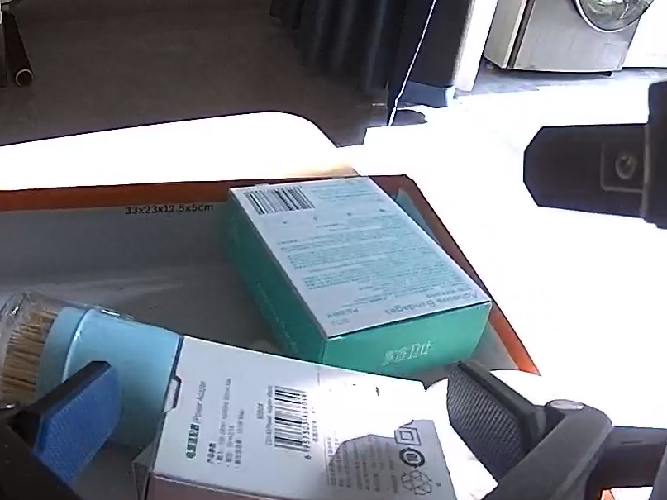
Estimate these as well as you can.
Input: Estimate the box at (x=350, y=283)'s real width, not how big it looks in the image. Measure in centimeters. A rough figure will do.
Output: 11 cm.
